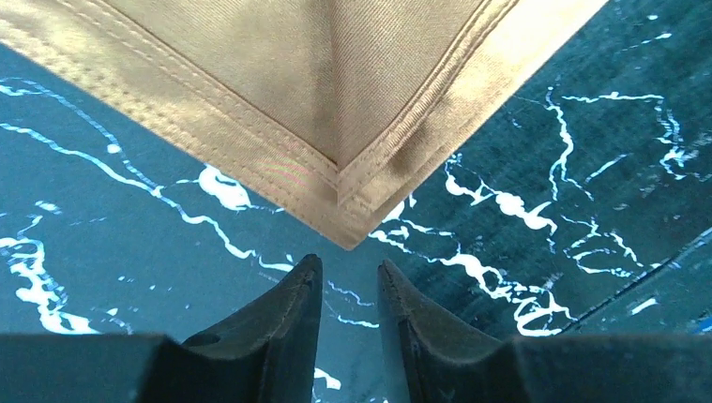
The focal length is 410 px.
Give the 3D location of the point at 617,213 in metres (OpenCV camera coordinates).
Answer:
(0.111, 0.005, 0.171)

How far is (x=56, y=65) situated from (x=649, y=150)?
20.2 centimetres

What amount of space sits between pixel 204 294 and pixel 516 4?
0.159 meters

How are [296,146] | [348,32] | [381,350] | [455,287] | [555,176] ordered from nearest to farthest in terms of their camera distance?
[348,32] → [296,146] → [555,176] → [455,287] → [381,350]

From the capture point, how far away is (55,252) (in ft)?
0.510

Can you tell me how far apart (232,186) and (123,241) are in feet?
0.167

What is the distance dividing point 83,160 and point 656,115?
202mm

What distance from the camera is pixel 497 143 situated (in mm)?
147

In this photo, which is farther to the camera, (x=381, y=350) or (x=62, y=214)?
(x=381, y=350)

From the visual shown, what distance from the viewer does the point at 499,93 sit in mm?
125

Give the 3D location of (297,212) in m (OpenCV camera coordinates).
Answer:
(-0.021, 0.004, 0.148)

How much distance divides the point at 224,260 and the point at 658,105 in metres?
0.173

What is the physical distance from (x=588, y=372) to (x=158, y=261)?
6.51 inches

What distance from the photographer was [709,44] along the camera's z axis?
0.133 m

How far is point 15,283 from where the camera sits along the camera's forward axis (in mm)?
162

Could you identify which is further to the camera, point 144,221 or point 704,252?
point 704,252

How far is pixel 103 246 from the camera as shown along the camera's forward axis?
0.156 metres

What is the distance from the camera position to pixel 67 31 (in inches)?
4.37

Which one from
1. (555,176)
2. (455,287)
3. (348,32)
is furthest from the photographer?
(455,287)

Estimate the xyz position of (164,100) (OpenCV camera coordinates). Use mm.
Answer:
(-59, -31, 124)

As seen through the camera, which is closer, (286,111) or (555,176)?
(286,111)

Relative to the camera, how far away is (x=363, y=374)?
8.71 inches

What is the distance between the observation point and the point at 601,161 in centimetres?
15.6
